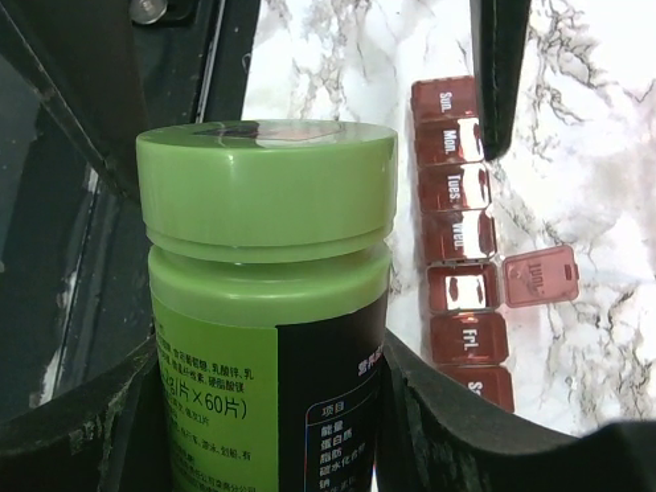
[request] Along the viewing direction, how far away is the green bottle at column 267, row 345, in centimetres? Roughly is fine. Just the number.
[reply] 9
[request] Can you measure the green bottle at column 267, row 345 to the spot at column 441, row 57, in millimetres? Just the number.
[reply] 312
